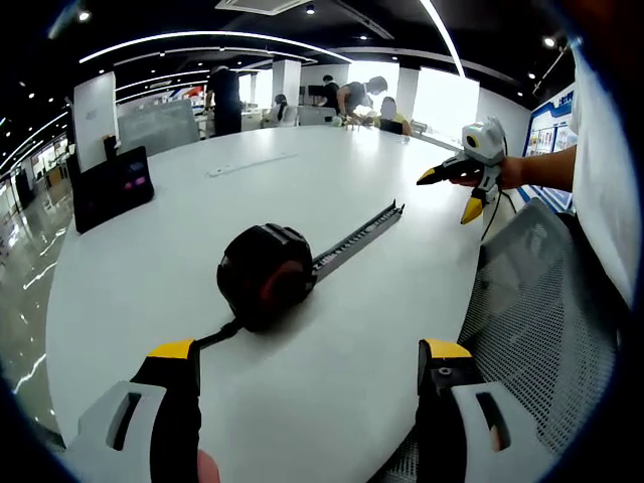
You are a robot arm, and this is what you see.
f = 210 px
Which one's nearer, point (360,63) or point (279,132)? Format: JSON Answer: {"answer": "point (279,132)"}
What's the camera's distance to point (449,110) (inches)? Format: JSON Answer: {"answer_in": 140.0}
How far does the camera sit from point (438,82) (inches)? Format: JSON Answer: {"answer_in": 130.9}
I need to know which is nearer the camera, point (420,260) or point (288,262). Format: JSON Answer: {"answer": "point (288,262)"}
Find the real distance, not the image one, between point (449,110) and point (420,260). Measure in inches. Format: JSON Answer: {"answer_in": 214.6}
